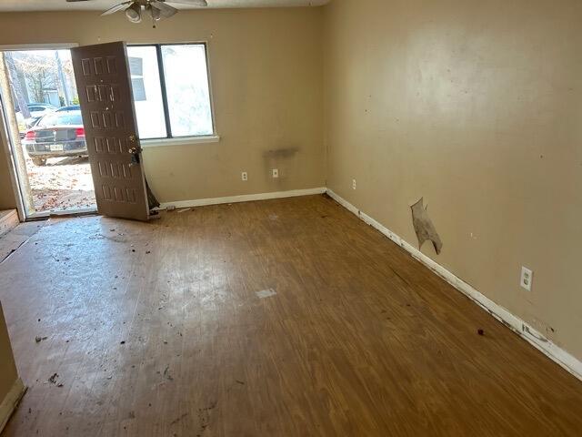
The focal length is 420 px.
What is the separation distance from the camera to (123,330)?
2662 mm

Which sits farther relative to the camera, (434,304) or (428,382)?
(434,304)

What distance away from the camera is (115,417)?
1938 millimetres

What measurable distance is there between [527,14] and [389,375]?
6.54 ft

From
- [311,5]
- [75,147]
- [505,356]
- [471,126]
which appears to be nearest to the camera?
[505,356]

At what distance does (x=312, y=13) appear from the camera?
5.20 m

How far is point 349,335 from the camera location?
2.51 metres

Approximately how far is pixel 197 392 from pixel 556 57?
7.84ft

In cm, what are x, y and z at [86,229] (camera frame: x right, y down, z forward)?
(-227, 13, 468)

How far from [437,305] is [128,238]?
313 centimetres

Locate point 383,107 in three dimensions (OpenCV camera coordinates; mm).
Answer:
(858, -1028, 3912)

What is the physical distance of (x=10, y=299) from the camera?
3141mm

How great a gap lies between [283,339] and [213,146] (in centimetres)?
341

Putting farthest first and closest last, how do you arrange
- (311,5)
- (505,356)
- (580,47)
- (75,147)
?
(75,147)
(311,5)
(505,356)
(580,47)

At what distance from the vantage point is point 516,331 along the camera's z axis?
2.46 m

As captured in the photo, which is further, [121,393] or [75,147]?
[75,147]

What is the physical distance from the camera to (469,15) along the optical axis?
2.61 metres

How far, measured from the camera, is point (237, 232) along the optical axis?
4441mm

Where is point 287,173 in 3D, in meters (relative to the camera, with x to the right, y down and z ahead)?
(-0.04, -0.61, 5.69)

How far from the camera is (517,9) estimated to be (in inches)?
88.2

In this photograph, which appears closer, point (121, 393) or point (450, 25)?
point (121, 393)

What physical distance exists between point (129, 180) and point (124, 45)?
144cm

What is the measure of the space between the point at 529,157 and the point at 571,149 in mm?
272
